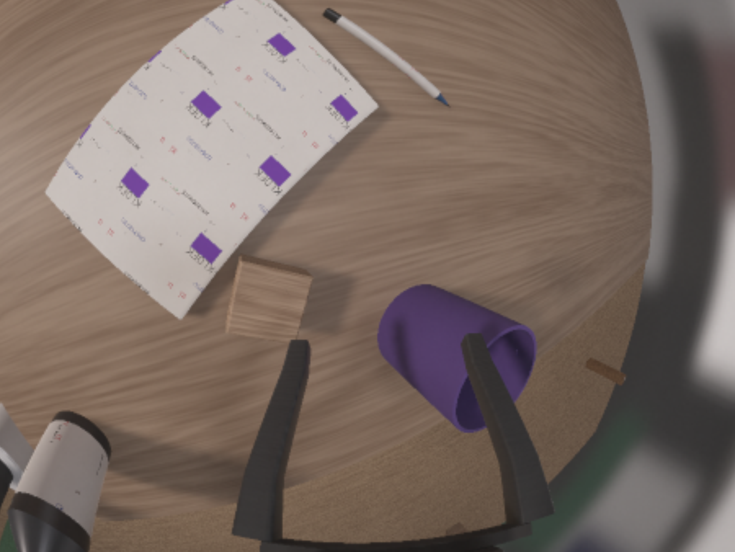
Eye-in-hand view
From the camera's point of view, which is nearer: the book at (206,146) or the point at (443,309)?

the book at (206,146)

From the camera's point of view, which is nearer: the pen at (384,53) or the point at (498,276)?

the pen at (384,53)

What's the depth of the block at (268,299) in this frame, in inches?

around 7.0in

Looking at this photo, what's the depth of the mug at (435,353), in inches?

around 7.4in

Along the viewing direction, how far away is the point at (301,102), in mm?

around 171mm

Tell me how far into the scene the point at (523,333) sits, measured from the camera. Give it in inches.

around 7.6in

